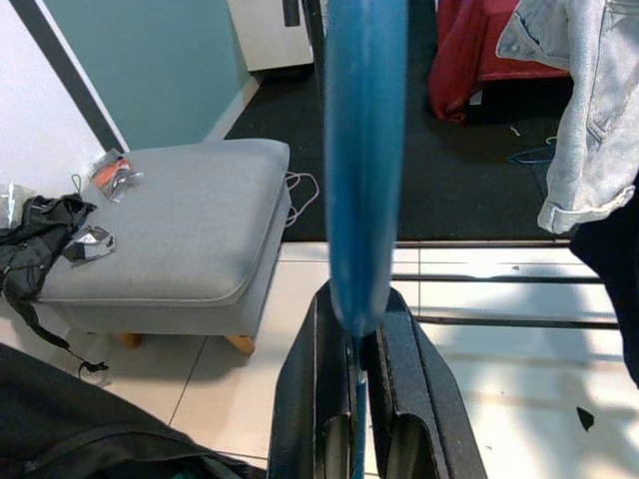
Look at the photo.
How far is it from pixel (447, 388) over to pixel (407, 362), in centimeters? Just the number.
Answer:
0.8
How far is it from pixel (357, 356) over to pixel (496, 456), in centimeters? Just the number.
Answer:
87.1
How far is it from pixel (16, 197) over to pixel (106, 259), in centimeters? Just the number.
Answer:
26.3
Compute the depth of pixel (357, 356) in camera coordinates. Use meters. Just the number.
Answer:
0.081
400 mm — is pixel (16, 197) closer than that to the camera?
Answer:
No
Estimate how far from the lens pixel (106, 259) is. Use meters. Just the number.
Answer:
0.834
